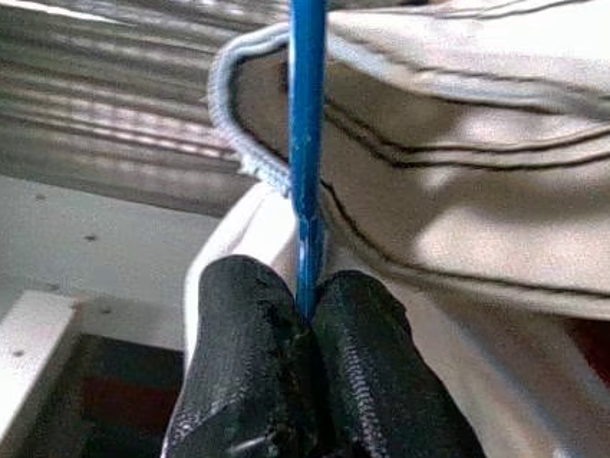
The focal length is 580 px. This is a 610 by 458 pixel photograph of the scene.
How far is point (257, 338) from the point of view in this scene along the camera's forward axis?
68 millimetres

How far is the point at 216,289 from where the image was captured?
0.264 feet

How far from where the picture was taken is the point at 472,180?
11.5 cm

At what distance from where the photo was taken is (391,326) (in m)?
0.076

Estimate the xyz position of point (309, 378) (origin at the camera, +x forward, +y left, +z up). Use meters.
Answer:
(0.069, 0.000, -0.018)

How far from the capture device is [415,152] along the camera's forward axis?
0.115 metres

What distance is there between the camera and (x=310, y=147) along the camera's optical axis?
0.076 meters

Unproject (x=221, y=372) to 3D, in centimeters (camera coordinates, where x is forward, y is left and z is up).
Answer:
(6.4, 0.9, -1.6)

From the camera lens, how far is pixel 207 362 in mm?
66

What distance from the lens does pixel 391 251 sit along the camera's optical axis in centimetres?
11.1

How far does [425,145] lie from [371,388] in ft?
0.204

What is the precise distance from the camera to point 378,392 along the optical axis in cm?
6.5

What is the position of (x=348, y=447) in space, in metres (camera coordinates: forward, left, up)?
(0.062, -0.004, -0.023)
